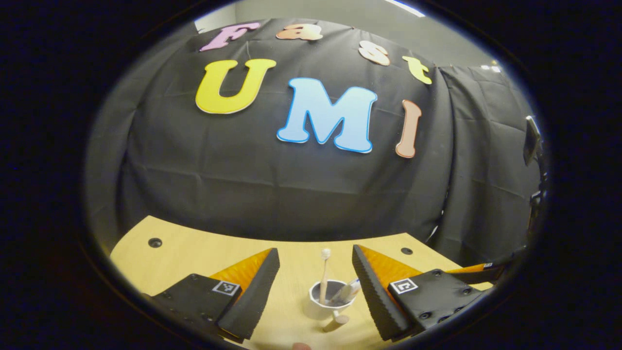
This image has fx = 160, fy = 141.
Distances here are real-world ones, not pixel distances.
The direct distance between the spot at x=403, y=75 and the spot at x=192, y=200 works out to 1125 mm.
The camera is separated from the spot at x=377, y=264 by 90 mm.
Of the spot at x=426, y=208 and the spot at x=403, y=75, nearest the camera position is the spot at x=403, y=75.
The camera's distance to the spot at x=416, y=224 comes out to 662 mm.
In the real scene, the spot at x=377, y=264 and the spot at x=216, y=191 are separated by 568 mm, point to point.
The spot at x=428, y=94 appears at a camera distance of 525 mm.
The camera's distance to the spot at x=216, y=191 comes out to 493 mm.
